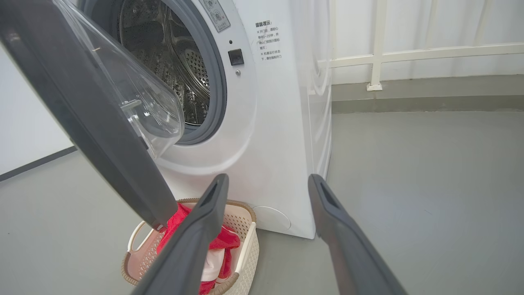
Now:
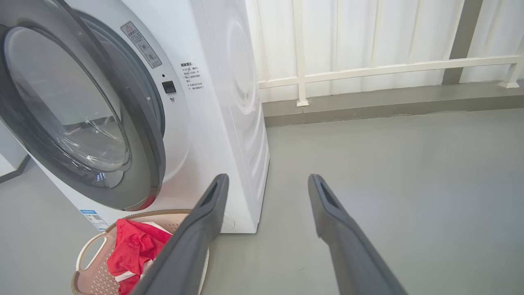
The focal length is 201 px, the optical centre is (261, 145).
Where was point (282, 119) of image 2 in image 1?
[346, 105]
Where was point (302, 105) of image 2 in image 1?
[374, 90]
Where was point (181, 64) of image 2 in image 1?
[255, 24]
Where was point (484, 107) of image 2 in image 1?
out of view
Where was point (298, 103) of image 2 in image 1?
[369, 87]
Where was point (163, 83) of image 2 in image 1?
[230, 53]
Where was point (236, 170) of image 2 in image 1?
[305, 164]
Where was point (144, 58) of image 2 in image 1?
[210, 19]
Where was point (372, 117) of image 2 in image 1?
[465, 110]
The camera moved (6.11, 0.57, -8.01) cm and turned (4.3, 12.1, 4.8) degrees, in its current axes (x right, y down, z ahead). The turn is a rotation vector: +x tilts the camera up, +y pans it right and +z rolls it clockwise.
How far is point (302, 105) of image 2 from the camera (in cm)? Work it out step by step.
In image 1: (374, 90)
Lens distortion: small
With the camera's turn undone = (374, 90) rotated by (-4.3, -12.1, -4.8) degrees = (318, 103)
Parallax in x = 318 - 302 = 16 px
Pixels from centre = 318 - 261 = 57 px
Depth = (focal length * move right - pixels from centre * move ahead) / parallax = (201 * 6.11 - 57 * (-8.01)) / 16 = (1228.11 - (-456.57)) / 16 = 1684.68 / 16 = 105.3 cm
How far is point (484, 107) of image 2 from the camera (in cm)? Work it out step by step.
In image 1: out of view, so can't triangulate
Depth ~ 87.4 cm
